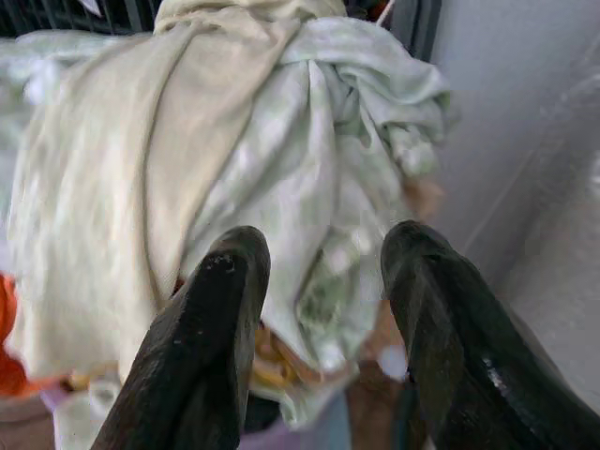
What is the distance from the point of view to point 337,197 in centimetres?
20.8

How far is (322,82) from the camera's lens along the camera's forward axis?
0.712 feet

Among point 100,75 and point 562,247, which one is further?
point 562,247

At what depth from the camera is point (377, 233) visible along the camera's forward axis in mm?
214

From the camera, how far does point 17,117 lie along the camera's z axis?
0.655ft

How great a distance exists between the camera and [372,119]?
0.225 m

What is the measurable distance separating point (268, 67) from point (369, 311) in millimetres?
152

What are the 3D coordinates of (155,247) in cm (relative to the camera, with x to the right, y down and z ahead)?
(-7.4, 1.2, 18.7)

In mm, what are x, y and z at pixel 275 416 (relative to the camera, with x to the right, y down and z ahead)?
(-21, 123, 243)

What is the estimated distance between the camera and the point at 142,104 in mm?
198

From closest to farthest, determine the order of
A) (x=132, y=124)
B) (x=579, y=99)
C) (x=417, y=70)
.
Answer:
(x=132, y=124) → (x=417, y=70) → (x=579, y=99)

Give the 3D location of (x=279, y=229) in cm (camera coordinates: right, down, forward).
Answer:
(-1.4, 0.3, 19.3)

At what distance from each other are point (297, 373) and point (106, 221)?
0.468ft

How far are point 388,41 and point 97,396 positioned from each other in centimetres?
29.3

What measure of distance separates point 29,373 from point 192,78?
181 mm

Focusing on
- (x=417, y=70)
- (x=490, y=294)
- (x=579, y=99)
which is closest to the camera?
(x=490, y=294)

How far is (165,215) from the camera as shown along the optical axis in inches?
7.30

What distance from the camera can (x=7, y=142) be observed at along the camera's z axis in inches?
7.72

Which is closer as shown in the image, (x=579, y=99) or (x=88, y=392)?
(x=88, y=392)

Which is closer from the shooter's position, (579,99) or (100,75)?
(100,75)

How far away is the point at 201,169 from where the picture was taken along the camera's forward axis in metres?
0.190

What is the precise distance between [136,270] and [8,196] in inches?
3.01

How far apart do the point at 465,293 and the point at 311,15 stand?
27.3 centimetres
